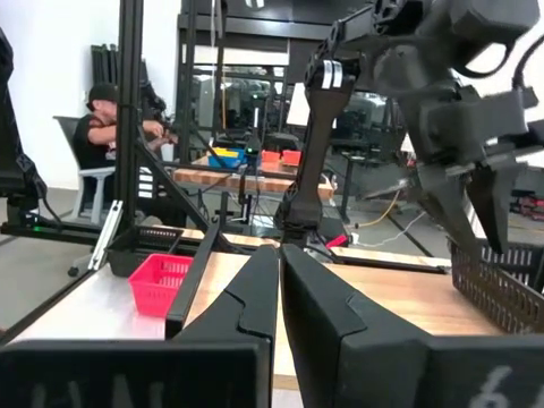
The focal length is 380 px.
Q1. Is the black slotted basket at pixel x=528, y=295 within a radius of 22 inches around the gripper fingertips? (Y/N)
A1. Y

